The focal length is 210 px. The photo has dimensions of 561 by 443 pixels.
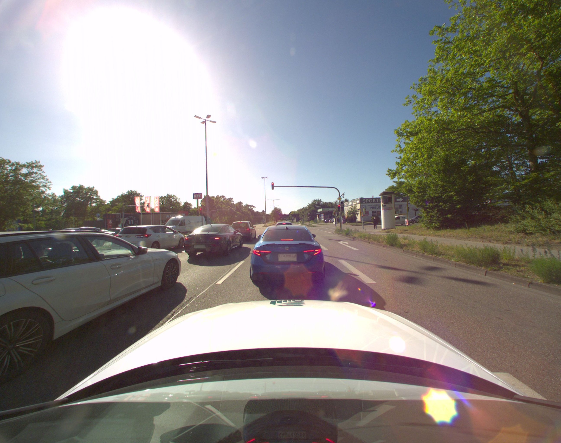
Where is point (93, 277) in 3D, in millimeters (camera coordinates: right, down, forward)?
(-2704, 794, 2968)

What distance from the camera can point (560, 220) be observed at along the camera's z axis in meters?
8.48

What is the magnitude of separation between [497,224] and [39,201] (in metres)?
38.7

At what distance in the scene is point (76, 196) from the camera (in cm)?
7482

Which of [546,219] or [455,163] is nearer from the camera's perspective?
[546,219]

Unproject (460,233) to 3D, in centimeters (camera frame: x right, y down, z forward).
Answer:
(1035, 78, 1231)

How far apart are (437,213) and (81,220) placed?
330ft

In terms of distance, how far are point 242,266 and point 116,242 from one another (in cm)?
387

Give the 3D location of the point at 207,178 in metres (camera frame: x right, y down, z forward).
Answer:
(-9.58, -5.08, 26.05)

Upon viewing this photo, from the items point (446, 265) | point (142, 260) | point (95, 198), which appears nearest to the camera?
point (142, 260)

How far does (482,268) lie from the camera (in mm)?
5905

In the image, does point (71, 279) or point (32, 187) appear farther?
point (32, 187)

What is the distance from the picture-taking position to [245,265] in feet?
24.0

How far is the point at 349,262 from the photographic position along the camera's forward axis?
763 centimetres

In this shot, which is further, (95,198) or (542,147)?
(95,198)

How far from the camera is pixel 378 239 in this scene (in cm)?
1308

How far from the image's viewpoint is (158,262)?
14.6 feet

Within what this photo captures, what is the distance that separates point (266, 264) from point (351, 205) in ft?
202

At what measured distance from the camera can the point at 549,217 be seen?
346 inches

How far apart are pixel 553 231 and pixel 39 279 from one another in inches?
603

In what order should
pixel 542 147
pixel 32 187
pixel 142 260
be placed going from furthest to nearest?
pixel 32 187 → pixel 542 147 → pixel 142 260

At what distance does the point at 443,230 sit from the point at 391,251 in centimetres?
696

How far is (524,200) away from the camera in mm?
9843
